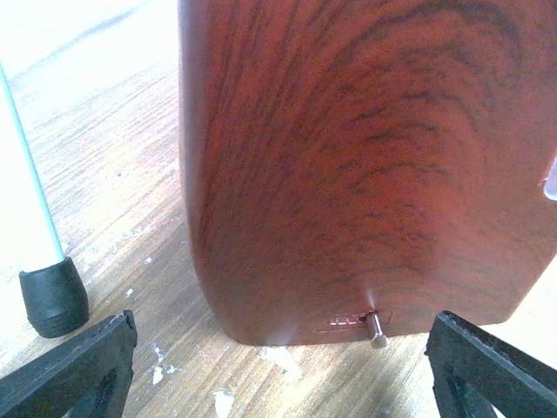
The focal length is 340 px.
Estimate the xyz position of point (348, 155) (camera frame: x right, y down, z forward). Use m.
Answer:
(0.014, -0.011, 0.067)

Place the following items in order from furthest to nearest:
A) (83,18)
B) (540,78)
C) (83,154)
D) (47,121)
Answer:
1. (83,18)
2. (47,121)
3. (83,154)
4. (540,78)

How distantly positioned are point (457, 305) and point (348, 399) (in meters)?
0.046

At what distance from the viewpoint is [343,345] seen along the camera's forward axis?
120mm

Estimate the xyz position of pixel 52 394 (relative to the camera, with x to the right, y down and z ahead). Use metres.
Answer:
(-0.042, 0.034, 0.063)

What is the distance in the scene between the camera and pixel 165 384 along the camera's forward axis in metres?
0.118

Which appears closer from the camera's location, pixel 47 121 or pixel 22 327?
pixel 22 327

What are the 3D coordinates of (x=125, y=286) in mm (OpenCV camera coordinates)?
(-63, 31, 141)

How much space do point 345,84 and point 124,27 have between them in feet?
0.974

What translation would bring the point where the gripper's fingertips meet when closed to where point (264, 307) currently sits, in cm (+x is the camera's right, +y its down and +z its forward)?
(-0.5, -0.6, 0.6)

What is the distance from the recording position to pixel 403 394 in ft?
0.358

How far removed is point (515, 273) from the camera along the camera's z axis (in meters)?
0.097

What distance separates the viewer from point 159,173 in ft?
0.584

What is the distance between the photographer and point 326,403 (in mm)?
110

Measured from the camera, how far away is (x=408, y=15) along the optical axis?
0.052 metres

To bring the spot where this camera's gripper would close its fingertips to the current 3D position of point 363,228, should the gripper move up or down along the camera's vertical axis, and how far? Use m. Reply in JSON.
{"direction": "up", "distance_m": 0.030}

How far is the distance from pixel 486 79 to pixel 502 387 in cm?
5.7

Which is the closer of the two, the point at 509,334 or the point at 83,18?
the point at 509,334

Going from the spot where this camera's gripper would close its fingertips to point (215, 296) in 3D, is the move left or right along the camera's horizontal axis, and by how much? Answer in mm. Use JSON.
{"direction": "left", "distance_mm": 18}

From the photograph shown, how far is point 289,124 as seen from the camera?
6.2cm

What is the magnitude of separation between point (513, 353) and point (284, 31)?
7.3 cm

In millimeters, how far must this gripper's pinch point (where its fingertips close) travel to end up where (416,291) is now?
42

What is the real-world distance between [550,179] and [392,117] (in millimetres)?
43

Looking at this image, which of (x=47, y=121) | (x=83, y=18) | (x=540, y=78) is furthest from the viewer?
(x=83, y=18)

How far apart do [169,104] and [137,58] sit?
0.069 metres

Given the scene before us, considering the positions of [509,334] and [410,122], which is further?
[509,334]

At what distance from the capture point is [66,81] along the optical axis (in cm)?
24.2
